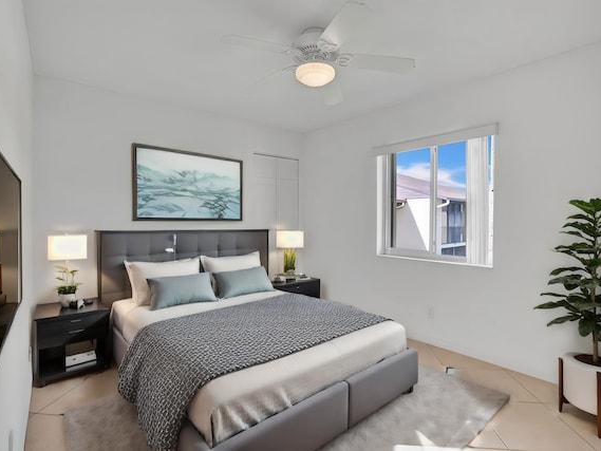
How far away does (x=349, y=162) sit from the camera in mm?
4441

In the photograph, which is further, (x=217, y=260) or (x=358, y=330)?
(x=217, y=260)

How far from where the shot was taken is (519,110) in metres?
2.98

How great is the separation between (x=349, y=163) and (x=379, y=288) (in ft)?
5.45

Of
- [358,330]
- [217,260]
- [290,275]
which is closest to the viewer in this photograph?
[358,330]

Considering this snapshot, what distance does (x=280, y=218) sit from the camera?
485cm

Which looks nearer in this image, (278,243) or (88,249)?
(88,249)

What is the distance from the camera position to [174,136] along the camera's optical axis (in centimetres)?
384

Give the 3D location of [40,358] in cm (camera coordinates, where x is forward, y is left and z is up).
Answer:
(304, 235, -121)

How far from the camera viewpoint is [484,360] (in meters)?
3.23

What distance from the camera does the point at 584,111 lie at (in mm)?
2638

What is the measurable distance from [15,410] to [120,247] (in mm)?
1922

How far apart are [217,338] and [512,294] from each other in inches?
103

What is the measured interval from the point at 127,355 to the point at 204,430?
1131mm

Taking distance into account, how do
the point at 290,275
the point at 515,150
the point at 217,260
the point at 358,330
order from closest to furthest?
the point at 358,330 → the point at 515,150 → the point at 217,260 → the point at 290,275

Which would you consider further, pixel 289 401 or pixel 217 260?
pixel 217 260

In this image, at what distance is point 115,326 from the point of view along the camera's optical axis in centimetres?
311

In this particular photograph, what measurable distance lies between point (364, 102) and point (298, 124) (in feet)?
3.60

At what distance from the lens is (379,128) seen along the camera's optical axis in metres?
4.08

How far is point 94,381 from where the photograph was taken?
2829 mm

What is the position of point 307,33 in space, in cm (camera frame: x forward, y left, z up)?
(225, -5, 128)

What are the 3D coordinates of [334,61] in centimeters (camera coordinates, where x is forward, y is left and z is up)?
(242, -24, 118)

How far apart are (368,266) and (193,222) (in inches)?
86.7
